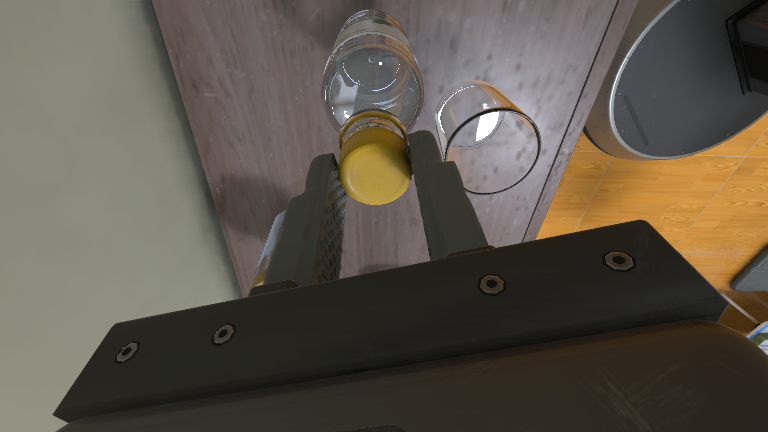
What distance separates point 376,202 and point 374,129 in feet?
0.10

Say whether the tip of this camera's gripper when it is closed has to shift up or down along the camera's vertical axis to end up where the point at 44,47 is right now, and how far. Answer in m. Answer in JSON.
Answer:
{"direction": "up", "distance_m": 0.078}

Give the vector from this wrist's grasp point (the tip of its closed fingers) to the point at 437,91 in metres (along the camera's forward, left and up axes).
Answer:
(0.194, -0.057, 0.101)

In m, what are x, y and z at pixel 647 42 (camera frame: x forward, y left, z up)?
(0.811, -0.619, 0.408)

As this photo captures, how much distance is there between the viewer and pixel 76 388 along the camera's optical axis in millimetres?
64

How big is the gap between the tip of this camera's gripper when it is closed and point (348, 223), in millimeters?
300

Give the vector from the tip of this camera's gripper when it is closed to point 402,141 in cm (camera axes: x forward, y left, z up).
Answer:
(-0.9, -1.1, 0.7)

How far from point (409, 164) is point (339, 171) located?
0.03 meters

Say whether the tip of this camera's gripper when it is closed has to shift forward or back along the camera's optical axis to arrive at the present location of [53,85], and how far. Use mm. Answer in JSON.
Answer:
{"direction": "forward", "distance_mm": 64}

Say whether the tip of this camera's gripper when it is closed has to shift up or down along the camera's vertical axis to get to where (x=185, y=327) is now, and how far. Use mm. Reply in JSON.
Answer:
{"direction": "down", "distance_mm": 46}

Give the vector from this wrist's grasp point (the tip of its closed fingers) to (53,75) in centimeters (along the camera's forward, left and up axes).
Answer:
(6.3, 20.2, 6.4)

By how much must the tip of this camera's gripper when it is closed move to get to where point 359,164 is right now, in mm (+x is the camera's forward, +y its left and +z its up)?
(-14, 6, -3)

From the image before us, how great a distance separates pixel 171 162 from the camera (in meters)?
0.35

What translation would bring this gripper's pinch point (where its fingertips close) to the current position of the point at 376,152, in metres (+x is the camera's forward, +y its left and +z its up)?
(-0.017, -0.001, 0.001)

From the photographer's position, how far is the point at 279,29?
1.008ft

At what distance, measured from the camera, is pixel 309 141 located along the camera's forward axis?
1.227ft

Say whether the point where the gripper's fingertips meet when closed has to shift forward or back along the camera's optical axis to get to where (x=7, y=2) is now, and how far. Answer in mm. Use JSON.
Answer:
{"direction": "forward", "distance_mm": 35}

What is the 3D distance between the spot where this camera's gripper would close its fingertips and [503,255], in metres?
0.10

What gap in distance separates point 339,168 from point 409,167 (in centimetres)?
2.8

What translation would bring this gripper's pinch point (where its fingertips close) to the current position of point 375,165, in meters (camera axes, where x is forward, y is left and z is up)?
(-0.013, 0.000, -0.003)
